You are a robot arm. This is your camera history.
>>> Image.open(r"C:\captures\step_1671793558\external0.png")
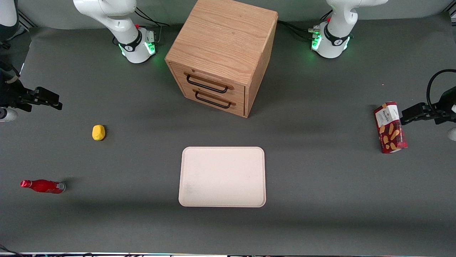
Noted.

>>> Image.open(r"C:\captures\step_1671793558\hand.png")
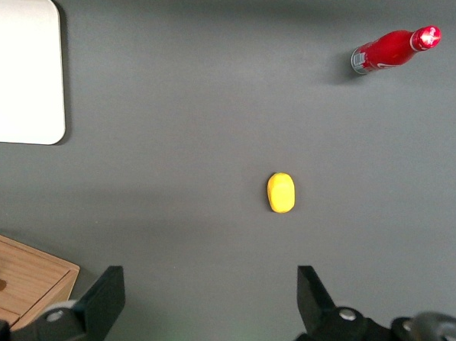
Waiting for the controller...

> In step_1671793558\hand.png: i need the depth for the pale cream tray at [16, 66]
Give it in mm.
535 mm.
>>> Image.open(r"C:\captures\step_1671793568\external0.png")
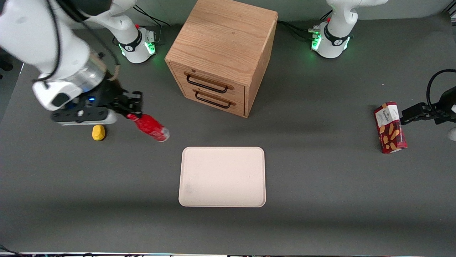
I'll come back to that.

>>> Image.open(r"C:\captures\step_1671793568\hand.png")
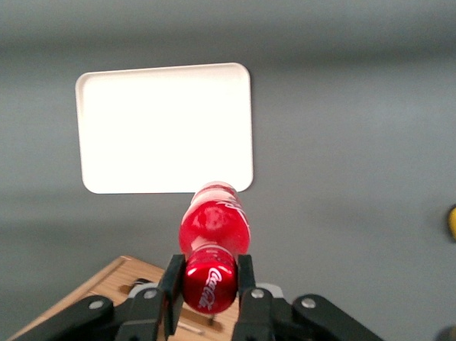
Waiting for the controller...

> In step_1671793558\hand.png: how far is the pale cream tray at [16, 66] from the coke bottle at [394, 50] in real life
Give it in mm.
641 mm.
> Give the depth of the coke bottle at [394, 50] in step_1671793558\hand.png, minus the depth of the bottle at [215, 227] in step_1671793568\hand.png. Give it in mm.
245 mm.
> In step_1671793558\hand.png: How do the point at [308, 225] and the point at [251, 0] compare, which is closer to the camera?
The point at [251, 0].
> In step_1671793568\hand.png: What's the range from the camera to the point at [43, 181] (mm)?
671 mm.
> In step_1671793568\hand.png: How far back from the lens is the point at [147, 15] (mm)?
609 mm.
